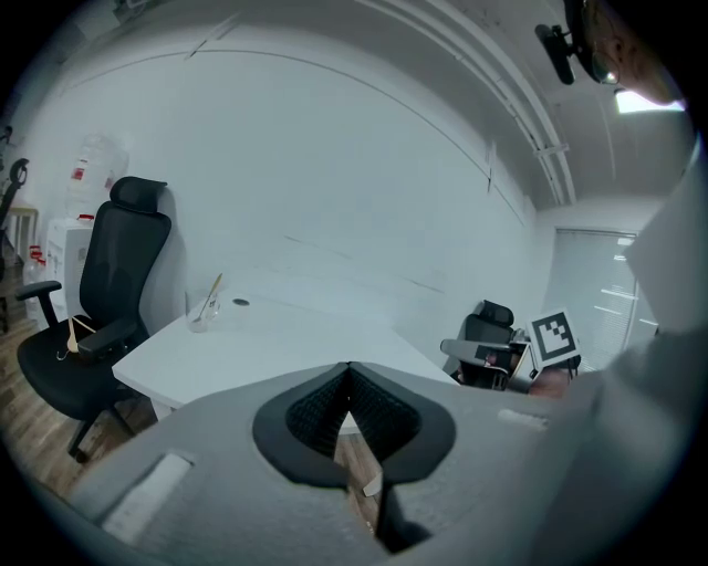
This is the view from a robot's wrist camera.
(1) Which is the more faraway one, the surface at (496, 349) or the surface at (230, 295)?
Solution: the surface at (230, 295)
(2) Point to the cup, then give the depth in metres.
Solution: (202, 311), 0.34 meters
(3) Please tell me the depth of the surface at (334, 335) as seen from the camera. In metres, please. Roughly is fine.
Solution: about 0.62 meters
